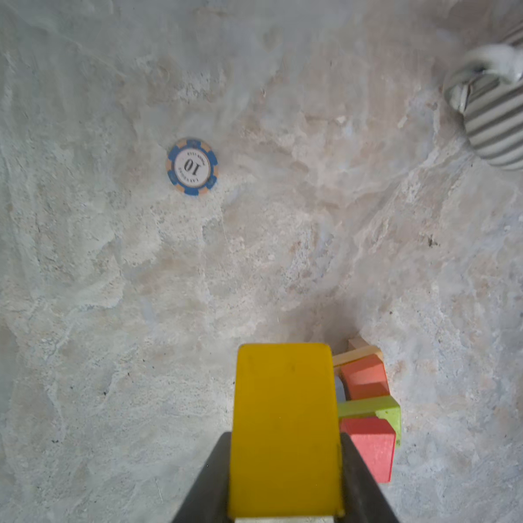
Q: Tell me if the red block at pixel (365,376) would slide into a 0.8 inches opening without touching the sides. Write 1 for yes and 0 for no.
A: 0
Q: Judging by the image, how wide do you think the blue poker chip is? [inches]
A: 1.6 inches
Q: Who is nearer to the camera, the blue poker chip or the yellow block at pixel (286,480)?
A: the yellow block
